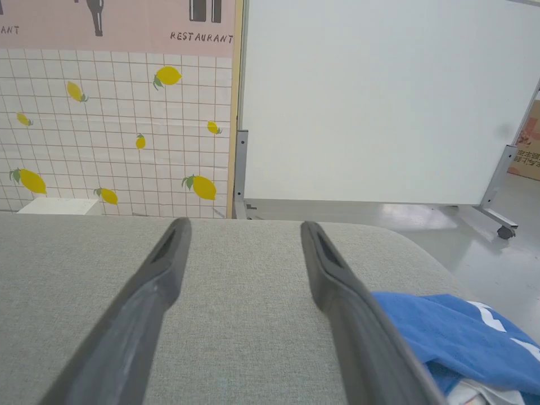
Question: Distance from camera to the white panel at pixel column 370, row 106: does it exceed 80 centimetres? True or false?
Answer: True

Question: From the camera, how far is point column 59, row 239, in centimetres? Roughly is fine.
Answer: About 36 centimetres.

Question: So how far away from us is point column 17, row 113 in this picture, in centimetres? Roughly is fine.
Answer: I'd say 75 centimetres.

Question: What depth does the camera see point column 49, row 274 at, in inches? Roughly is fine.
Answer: It's about 12 inches away.

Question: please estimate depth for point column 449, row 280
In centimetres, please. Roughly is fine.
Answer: Estimated at 43 centimetres.

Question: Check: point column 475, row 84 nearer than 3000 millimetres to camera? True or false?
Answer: True

